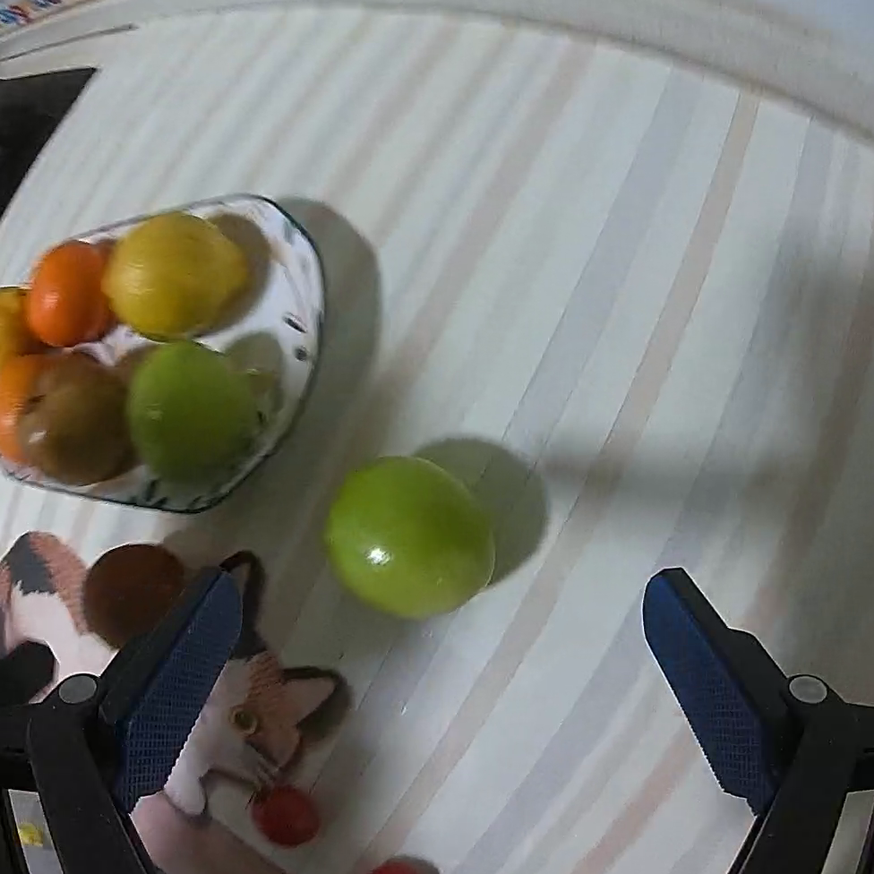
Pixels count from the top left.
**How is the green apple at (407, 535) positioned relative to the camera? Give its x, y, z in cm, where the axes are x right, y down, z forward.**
(-1.0, 3.6, 17.6)

